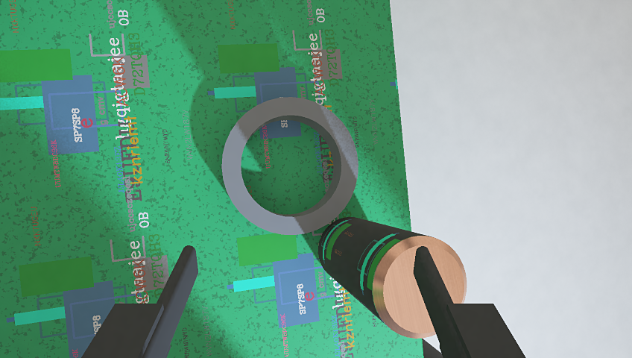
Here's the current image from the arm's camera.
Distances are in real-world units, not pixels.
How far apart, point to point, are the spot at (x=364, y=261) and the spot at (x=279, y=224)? 9.5 centimeters
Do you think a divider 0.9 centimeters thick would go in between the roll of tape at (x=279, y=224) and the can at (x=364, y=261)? no
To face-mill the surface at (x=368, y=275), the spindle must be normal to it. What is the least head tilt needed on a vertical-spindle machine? 90°
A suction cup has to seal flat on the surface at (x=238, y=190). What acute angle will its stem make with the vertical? 0°
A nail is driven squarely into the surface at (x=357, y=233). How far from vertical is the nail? 90°
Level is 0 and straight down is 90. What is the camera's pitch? 78°
